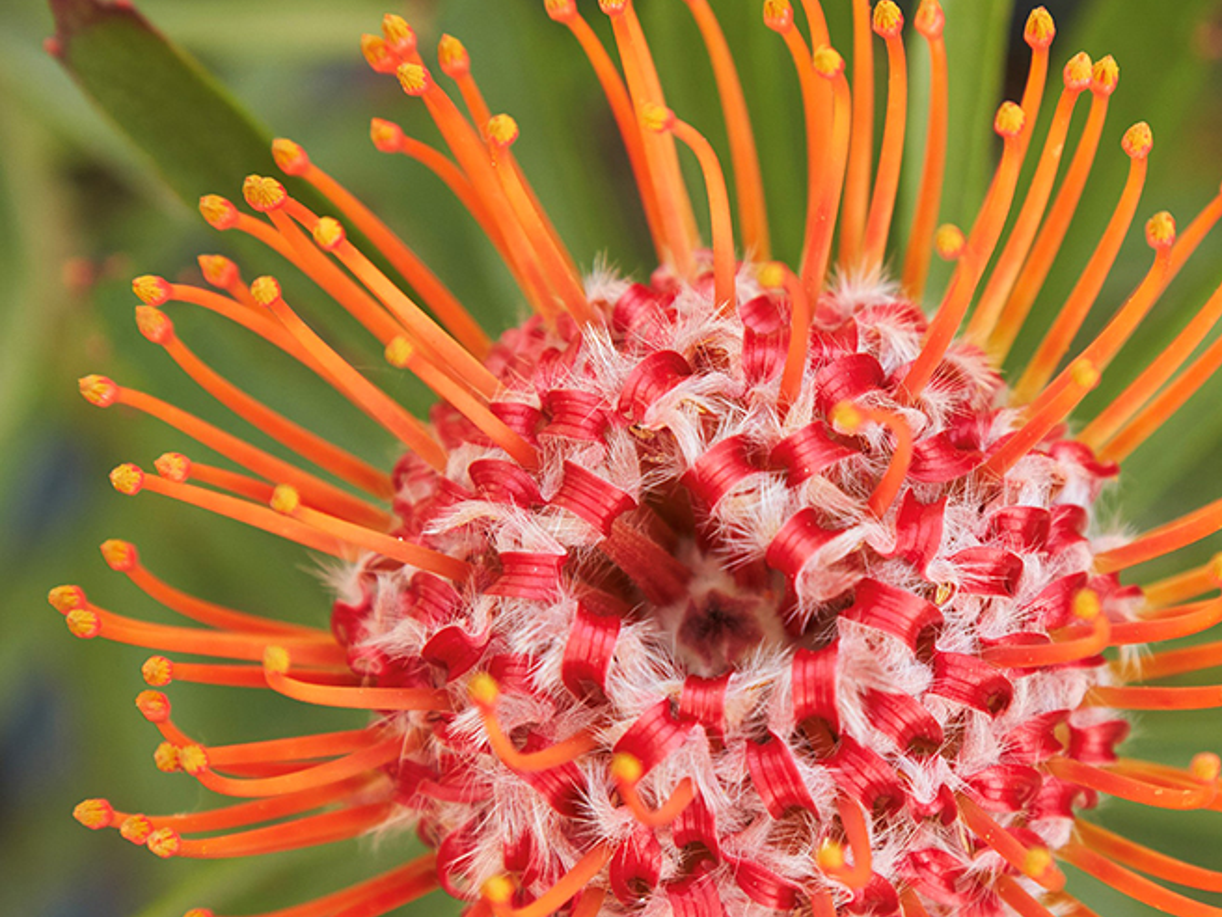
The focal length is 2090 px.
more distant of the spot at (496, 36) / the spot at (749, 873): spot at (496, 36)
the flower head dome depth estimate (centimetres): 16.3
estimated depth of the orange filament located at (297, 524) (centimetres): 15.4
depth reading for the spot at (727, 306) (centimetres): 16.0
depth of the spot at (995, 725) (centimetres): 15.4
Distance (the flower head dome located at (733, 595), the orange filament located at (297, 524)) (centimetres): 3.4
